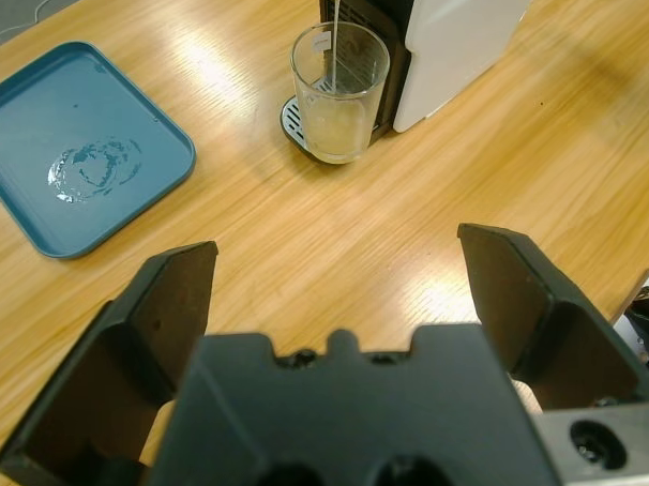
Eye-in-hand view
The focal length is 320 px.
depth order the surface at (583, 28) vs the surface at (469, 9) - farther ... The surface at (583, 28)
camera range to the surface at (234, 267) ... 295 millimetres
distance camera to the surface at (606, 160) ... 343 millimetres
